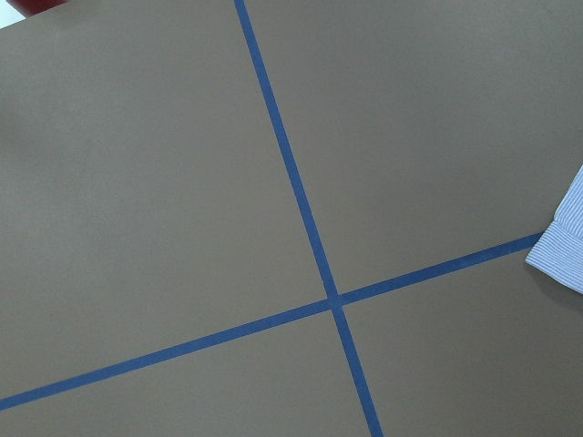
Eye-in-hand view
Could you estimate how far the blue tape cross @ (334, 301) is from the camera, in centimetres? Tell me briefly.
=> Depth: 38.0 centimeters.
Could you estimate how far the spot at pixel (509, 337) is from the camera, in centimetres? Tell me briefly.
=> Depth: 35.8 centimeters.
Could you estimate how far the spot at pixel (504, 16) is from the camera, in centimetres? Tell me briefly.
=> Depth: 40.4 centimeters.
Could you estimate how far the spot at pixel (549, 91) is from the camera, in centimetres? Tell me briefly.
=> Depth: 38.7 centimeters.
